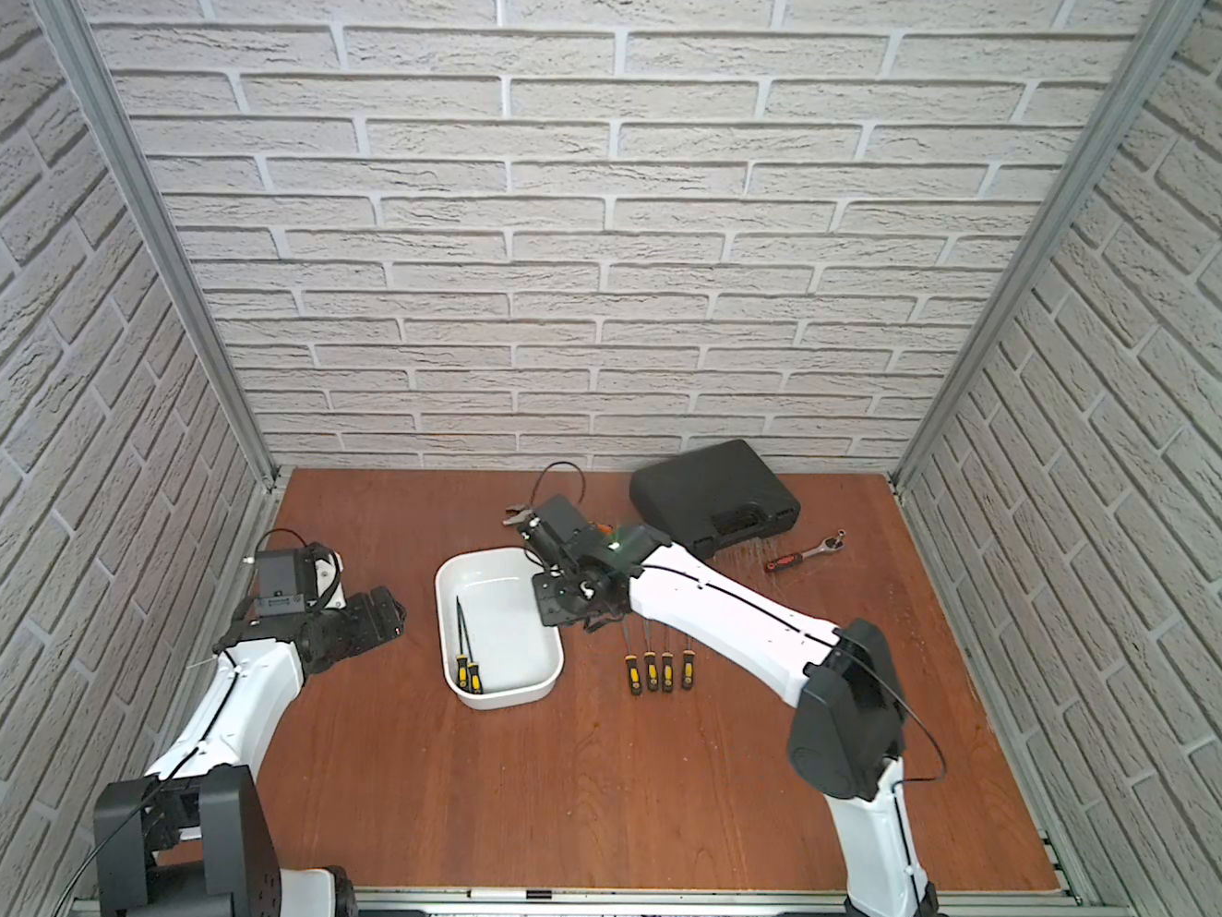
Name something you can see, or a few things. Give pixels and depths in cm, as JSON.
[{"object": "black plastic tool case", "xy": [736, 495], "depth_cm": 114.8}, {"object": "red handled ratchet wrench", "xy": [832, 543], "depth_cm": 111.5}]
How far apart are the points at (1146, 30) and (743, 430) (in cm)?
67.0
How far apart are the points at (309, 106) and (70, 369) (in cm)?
41.8
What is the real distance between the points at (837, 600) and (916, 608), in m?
0.122
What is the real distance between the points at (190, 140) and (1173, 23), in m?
1.124
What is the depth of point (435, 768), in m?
0.892
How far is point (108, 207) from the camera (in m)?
0.827
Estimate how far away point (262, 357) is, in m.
1.086
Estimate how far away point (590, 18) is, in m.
0.733
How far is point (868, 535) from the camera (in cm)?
115.2
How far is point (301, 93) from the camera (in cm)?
79.5
